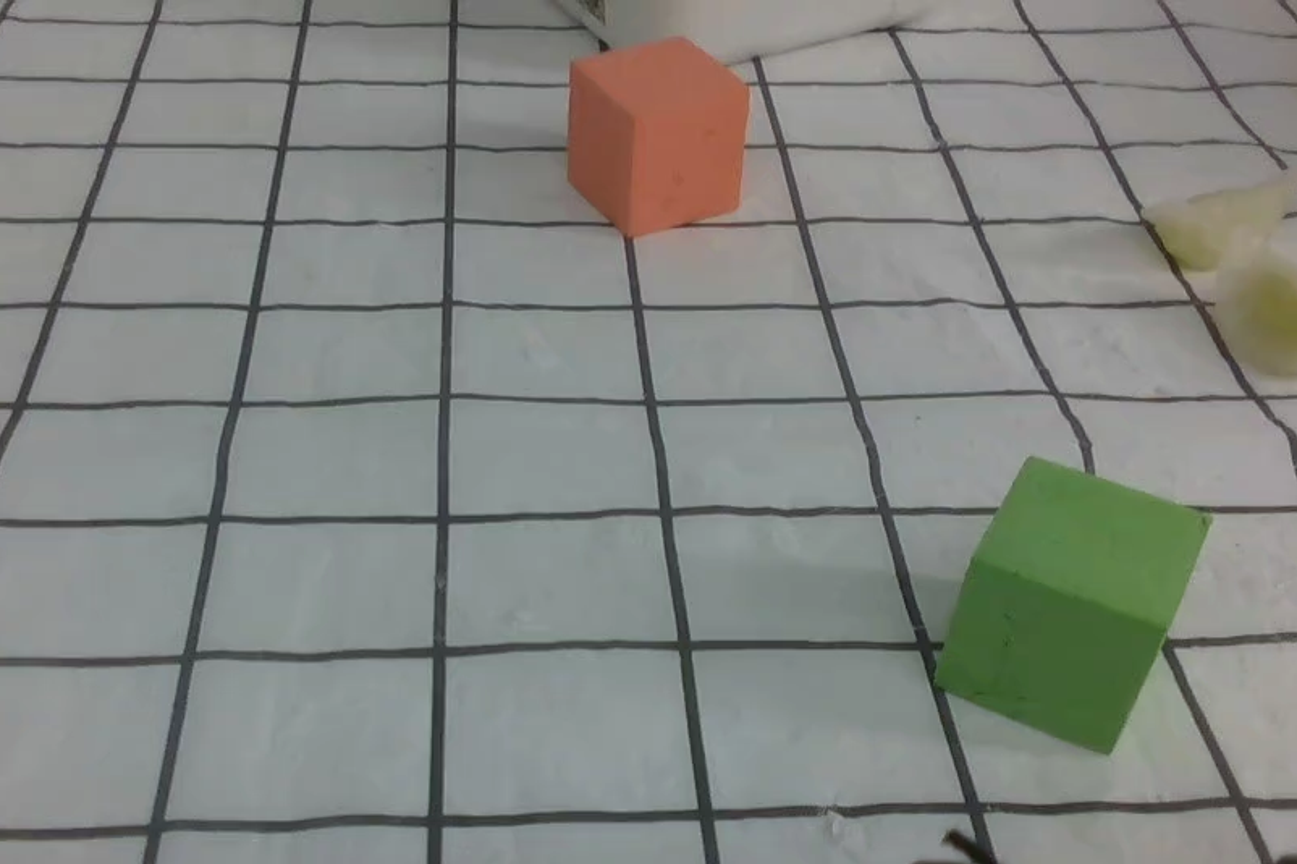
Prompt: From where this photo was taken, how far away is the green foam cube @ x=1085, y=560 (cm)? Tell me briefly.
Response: Maybe 25.4 cm.

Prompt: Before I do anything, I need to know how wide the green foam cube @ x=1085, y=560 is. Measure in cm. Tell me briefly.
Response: Probably around 3.3 cm.

